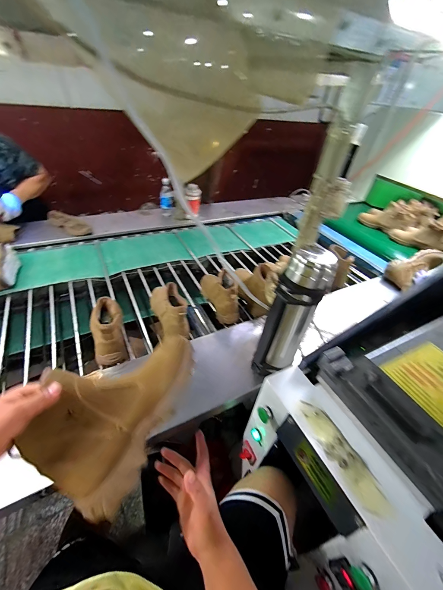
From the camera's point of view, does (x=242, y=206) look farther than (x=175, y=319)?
Yes

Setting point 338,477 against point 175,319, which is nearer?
point 338,477

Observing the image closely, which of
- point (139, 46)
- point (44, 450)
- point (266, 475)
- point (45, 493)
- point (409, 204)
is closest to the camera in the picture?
point (139, 46)

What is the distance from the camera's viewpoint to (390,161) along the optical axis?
1.862 meters

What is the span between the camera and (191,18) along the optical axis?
0.307 metres

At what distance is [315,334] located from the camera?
0.912m

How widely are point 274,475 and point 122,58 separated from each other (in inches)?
33.74

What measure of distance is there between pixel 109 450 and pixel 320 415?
0.424 meters

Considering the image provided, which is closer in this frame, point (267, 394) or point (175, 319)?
point (267, 394)

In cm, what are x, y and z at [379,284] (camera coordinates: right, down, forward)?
(76.1, -4.9, 123.9)

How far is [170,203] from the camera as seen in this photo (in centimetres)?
146.0

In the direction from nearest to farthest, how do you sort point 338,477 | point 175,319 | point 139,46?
point 139,46 → point 338,477 → point 175,319

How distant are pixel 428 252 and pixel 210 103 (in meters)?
1.260

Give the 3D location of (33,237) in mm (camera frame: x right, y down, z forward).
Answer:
(-892, -272, 1225)

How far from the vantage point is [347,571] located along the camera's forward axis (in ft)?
1.587

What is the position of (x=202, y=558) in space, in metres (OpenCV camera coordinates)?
(-0.025, 0.357, 0.349)

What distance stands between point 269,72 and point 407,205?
176.9cm

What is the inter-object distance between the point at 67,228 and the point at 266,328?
1.165m

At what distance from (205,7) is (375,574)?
2.843ft

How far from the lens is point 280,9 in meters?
0.351

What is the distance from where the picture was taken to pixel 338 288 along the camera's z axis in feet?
3.821

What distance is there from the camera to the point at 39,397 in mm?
320

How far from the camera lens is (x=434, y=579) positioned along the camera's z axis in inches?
15.22
